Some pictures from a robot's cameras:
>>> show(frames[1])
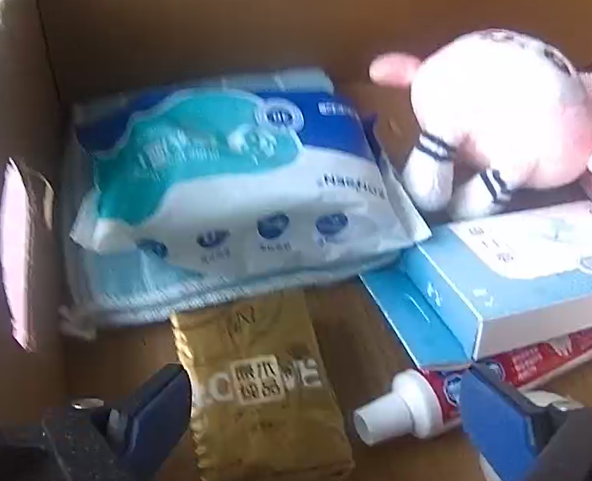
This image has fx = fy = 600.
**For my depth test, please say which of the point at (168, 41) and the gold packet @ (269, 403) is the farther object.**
the point at (168, 41)

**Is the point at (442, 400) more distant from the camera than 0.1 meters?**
yes

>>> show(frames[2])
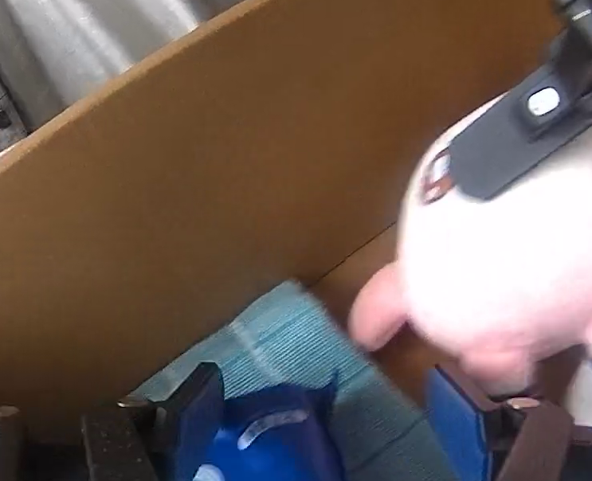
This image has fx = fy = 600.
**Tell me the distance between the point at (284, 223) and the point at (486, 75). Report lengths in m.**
roughly 0.109 meters

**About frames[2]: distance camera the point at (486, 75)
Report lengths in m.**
roughly 0.236 meters

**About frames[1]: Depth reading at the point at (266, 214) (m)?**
roughly 0.244 meters

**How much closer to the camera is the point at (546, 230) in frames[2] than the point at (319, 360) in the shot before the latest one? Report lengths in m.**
0.088 meters

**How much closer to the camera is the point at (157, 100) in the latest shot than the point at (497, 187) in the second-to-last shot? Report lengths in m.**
0.092 meters

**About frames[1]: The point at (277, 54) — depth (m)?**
roughly 0.329 meters

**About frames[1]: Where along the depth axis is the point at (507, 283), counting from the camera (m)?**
roughly 0.234 meters

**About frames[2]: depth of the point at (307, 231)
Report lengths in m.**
roughly 0.225 meters

